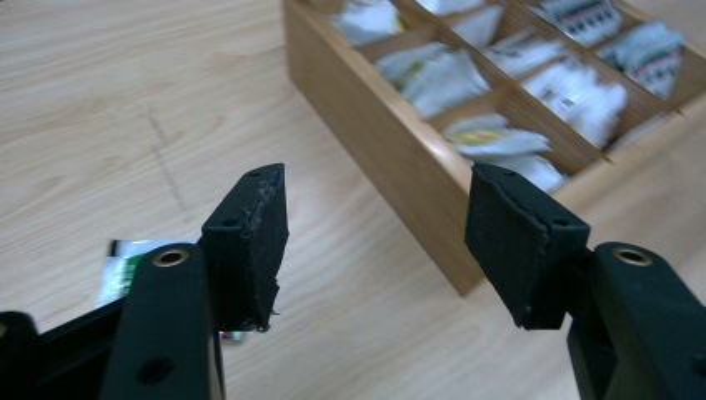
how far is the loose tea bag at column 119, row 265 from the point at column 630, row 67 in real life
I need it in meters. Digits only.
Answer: 0.342
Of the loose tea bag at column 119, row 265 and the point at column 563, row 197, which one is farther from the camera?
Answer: loose tea bag at column 119, row 265
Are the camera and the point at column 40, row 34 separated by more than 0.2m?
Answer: yes
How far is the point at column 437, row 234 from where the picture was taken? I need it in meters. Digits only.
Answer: 0.211
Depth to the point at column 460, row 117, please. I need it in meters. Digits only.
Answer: 0.213
